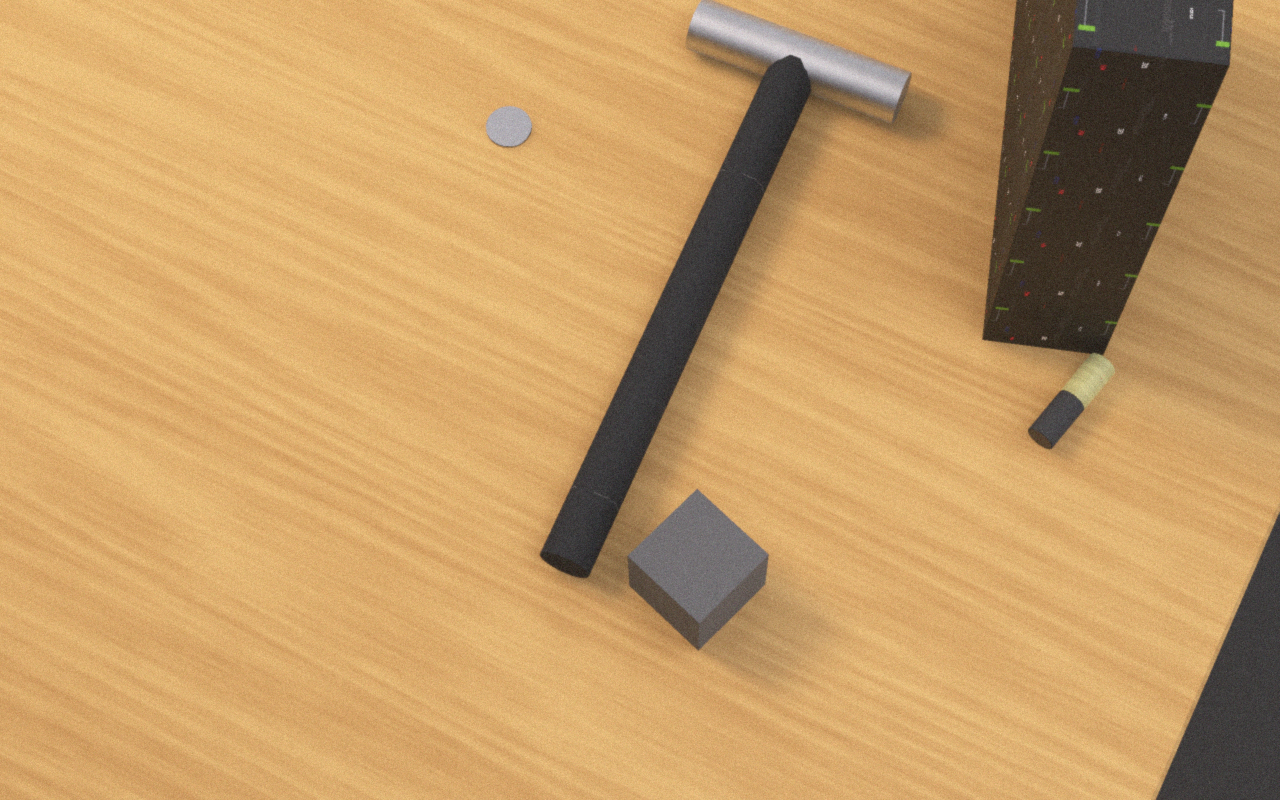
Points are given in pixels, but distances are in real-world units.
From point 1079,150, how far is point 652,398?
24.6 cm

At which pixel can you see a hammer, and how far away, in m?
(711, 247), 1.101 m

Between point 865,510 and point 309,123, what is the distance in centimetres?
33.9

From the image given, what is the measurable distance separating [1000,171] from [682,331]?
7.12 inches

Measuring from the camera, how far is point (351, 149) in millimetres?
1152

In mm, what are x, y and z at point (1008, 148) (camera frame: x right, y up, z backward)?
(175, 119, -1101)

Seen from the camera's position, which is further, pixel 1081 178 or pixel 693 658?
pixel 693 658

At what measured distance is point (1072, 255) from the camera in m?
1.013

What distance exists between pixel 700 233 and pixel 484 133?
12.8 centimetres

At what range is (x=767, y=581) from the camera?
106.5cm

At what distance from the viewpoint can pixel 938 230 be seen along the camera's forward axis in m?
1.131

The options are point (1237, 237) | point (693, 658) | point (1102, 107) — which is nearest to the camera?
point (1102, 107)

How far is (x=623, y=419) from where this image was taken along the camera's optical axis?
106.9 cm

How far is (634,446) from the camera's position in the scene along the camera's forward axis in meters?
1.067

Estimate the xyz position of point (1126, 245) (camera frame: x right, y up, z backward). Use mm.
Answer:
(209, 66, -996)

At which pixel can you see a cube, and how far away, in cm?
[697, 569], 102.2 cm

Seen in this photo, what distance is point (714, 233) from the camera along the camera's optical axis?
43.46 inches

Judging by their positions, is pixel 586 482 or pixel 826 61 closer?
pixel 586 482

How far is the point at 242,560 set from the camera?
3.519 feet
